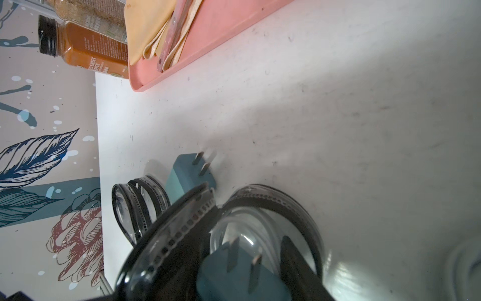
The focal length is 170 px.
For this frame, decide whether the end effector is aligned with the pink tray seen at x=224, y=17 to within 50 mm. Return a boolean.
false
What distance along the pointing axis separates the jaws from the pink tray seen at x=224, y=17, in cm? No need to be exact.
11
